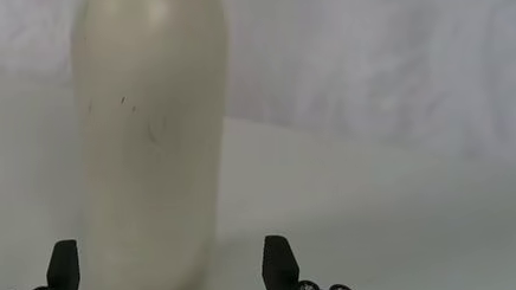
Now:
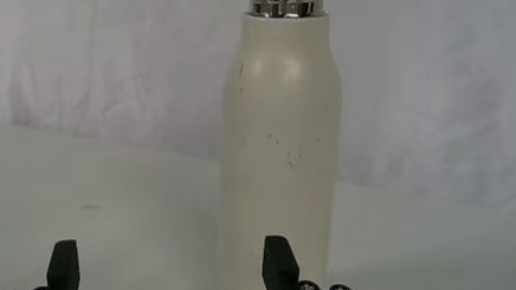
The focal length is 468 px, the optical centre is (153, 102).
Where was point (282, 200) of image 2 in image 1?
[149, 180]
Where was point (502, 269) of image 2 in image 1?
[413, 220]
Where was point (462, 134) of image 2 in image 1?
[389, 67]
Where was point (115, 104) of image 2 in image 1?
[20, 33]
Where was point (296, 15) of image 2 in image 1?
out of view
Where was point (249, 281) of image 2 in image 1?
[115, 272]
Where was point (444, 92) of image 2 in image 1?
[374, 21]
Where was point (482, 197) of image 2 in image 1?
[404, 132]
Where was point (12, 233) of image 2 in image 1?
out of view
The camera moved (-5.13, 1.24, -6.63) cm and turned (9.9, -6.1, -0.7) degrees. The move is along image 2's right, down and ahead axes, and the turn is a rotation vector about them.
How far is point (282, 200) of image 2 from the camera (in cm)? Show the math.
Same point in image 1: (149, 180)
Lens distortion: small
Without the rotation = (149, 180) rotated by (-9.9, 6.1, 0.7) degrees = (199, 267)
Disparity in x = 199 - 282 = -83 px
Pixels from centre = 199 - 153 = 46 px
Depth = (focal length * move right - pixels from centre * move ahead) / disparity = (468 * (-5.13) - 46 * (-6.63)) / (-83) = (-2400.84 - (-304.98)) / (-83) = -2095.86 / (-83) = 25.3 cm
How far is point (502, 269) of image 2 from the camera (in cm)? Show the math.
Same point in image 1: (413, 220)
Lens distortion: small
Without the rotation = (413, 220) rotated by (-9.9, 6.1, 0.7) degrees = (501, 327)
Disparity in y = 327 - 269 = 58 px
Pixels from centre = 327 - 102 = 225 px
Depth = (focal length * move down - pixels from centre * move ahead) / disparity = (468 * 1.24 - 225 * (-6.63)) / 58 = (580.32 - (-1491.75)) / 58 = 2072.07 / 58 = 35.7 cm
